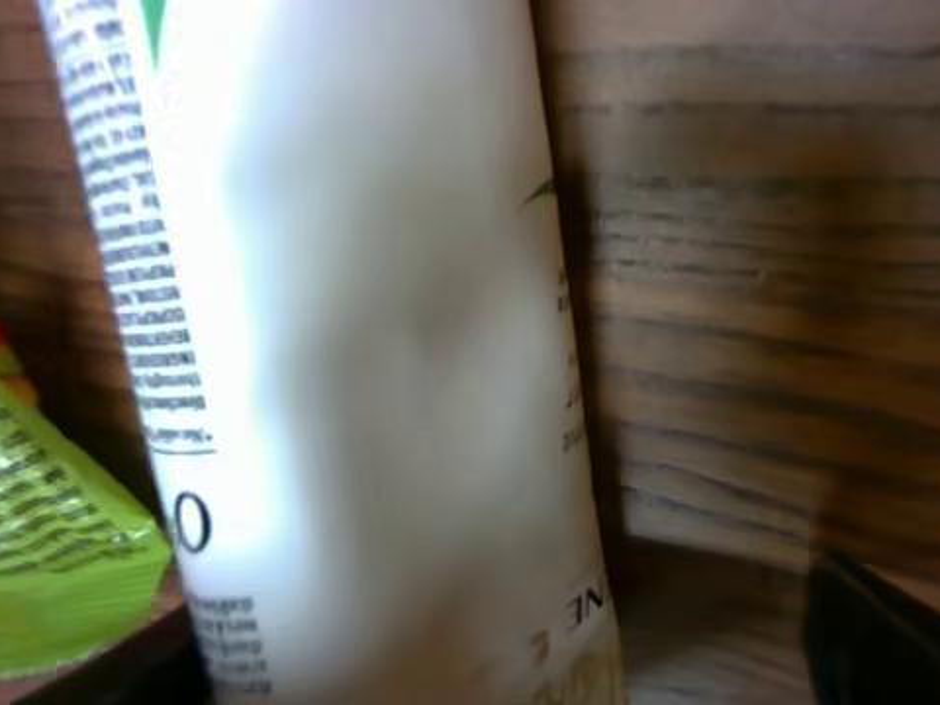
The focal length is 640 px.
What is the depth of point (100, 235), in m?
0.064
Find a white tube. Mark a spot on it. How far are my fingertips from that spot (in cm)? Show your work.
Where the fingertips would meet: at (551, 582), depth ≈ 9.5 cm
White tube: at (308, 134), depth ≈ 6.0 cm
Ahead = object depth − fingertip depth = 6.0 − 9.5 = -3.5 cm
Right of the fingertips ≈ -2.3 cm
Down from the fingertips ≈ -5.5 cm
Distance = √(ahead² + right² + down²) = √((-3.5)² + (-2.3)² + (-5.5)²) = 6.9 cm
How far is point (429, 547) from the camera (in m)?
0.073
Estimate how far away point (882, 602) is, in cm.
7.4
